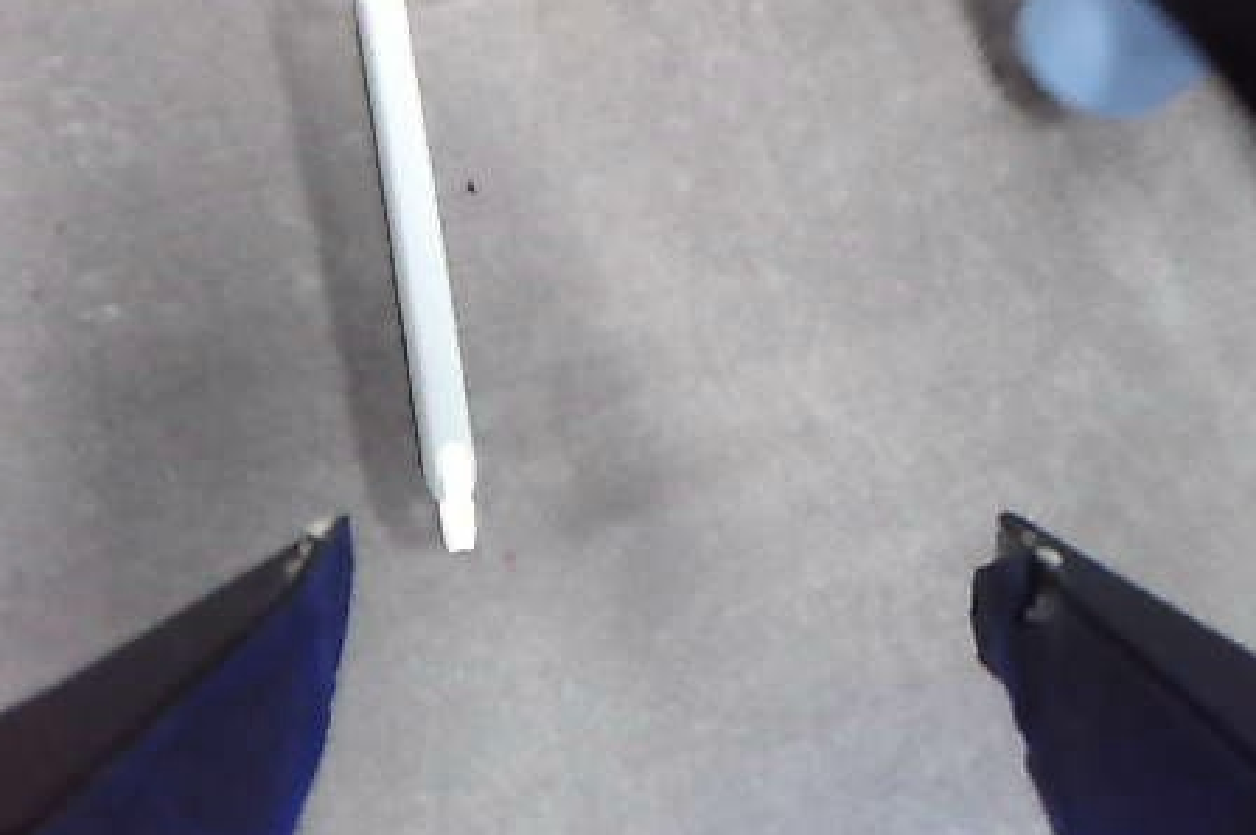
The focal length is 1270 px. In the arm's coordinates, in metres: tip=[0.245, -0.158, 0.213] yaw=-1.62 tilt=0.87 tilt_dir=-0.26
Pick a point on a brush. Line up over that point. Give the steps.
Brush: at (405, 231)
Going straight down, the gripper lands at: (472, 798)
Error right in the image ~ -0.031 m
Error up in the image ~ 0.138 m
Image right, in the arm's axes = (cos(yaw), sin(yaw)) = (cos(-1.62), sin(-1.62)) = (-0.049, -0.999)
Image up, in the arm's axes = (-sin(yaw), cos(yaw)) = (0.999, -0.049)
Move = error right * image right + error up * image up = -0.031 * (-0.049, -0.999) + 0.138 * (0.999, -0.049) = (0.139, 0.024) m
Goal = tip + move = (0.245, -0.158) + (0.139, 0.024) = (0.384, -0.134) m
Length of the move = sqrt(0.139**2 + 0.024**2) = 0.141 m
Lined up to begin with (within 0.02 m)? 0.141 >= 0.02, so no
